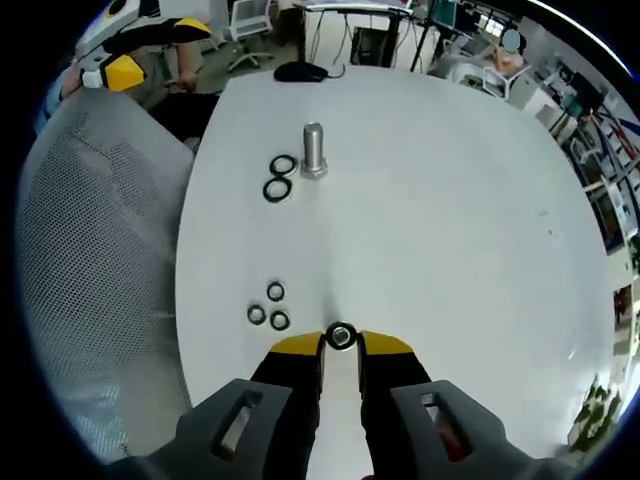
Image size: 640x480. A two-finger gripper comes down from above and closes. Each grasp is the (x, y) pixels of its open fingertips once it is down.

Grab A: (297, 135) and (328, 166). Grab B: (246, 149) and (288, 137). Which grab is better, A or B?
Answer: A

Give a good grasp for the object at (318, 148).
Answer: [[286, 151], [339, 149]]

